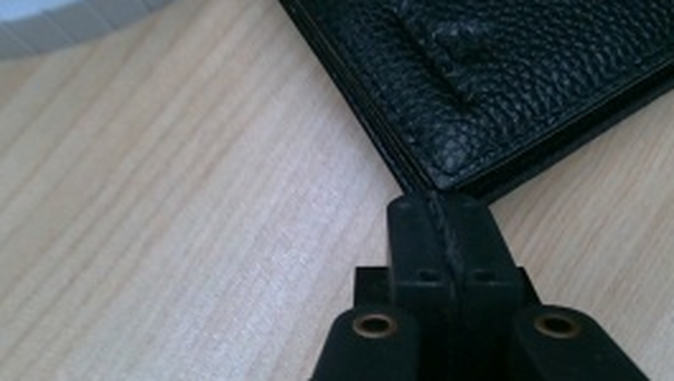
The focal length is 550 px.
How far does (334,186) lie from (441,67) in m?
0.038

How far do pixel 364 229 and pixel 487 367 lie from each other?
0.059 meters

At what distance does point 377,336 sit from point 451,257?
0.064 feet

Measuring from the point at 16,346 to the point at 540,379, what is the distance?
12.2 centimetres

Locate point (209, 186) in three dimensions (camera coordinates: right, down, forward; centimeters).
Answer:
(-3.1, -0.1, 13.8)

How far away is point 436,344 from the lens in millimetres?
79

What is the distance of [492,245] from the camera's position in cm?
8.3

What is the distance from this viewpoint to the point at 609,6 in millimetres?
125

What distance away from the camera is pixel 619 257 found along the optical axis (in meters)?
0.127

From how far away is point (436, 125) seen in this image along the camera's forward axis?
11.2 cm

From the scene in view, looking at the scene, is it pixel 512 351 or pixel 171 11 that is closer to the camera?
pixel 512 351

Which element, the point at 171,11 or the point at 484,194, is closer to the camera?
the point at 484,194

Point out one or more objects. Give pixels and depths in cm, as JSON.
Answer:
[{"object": "wallet", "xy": [576, 16], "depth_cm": 12.4}]

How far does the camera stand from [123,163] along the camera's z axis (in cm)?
14.1

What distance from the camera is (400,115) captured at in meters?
0.116

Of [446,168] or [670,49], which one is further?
[670,49]

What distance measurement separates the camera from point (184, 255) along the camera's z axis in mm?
135

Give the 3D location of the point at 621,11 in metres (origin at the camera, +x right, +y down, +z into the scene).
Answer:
(0.066, -0.042, 0.124)
